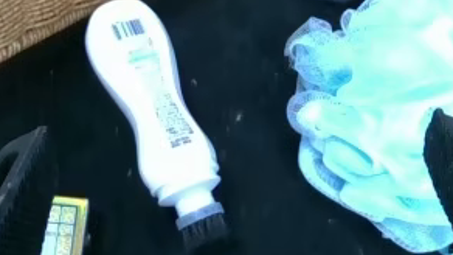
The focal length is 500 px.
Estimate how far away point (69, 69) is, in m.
0.31
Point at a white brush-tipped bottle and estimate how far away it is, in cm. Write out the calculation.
Pixel: (127, 44)
Edges: (109, 3), (213, 239)
Apparent size = sqrt((213 - 109)**2 + (239 - 3)**2) = 258 px
Physical size ~ 14.6 cm
Depth = focal length * physical size / apparent size = 500 * 14.6 / 258 = 28.3 cm
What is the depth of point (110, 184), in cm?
28.9
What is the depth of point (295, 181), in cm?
31.0
